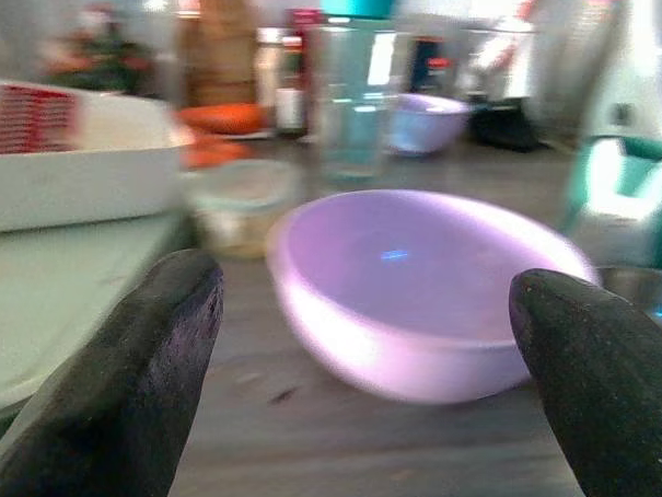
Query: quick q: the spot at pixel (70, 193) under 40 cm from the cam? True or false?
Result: true
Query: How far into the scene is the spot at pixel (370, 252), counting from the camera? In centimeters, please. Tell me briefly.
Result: About 25.0 cm from the camera.
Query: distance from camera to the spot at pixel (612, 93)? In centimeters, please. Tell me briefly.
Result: Somewhere near 58.5 cm.
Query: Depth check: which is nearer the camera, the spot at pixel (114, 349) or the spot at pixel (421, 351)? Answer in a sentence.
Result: The closer one is the spot at pixel (114, 349).
